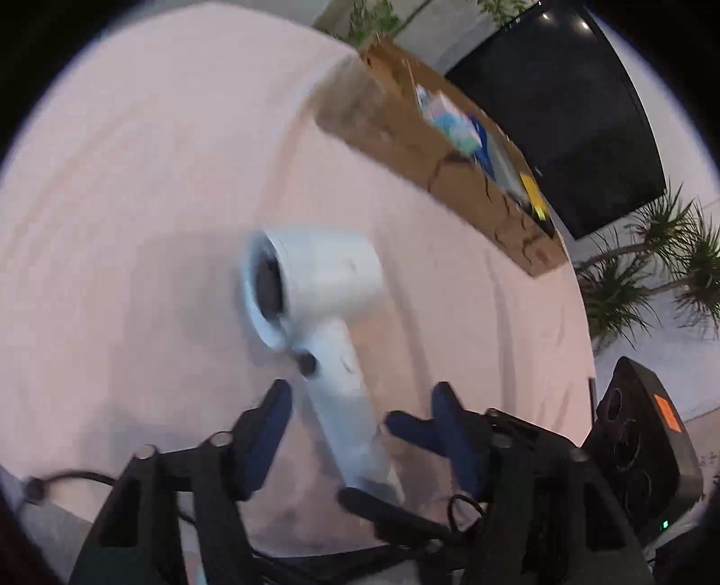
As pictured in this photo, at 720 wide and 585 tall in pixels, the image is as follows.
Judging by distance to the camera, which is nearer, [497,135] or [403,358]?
[403,358]

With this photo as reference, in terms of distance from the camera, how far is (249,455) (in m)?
0.07

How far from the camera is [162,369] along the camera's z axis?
0.13 metres

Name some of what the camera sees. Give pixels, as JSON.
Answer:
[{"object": "dark screen", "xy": [563, 113]}, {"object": "pink tablecloth", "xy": [134, 180]}, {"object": "white hair dryer", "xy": [314, 270]}]

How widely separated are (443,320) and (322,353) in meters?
0.15

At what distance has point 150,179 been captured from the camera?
0.15 meters

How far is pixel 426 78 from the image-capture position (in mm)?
415

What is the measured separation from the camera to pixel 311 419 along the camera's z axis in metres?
0.16

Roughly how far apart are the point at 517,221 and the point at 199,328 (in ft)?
1.28

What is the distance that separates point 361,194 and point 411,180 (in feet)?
0.26

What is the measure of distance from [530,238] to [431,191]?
0.18 m

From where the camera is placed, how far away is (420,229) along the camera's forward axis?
285 millimetres

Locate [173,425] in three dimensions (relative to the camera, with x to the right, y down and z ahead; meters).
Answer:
(-0.106, 0.066, 0.121)

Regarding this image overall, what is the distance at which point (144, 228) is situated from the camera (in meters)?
0.14

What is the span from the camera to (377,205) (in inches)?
10.35

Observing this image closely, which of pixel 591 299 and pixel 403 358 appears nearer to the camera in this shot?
pixel 403 358

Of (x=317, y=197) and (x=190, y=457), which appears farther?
(x=317, y=197)

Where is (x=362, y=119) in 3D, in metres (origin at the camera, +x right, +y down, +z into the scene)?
(0.002, -0.195, 0.239)
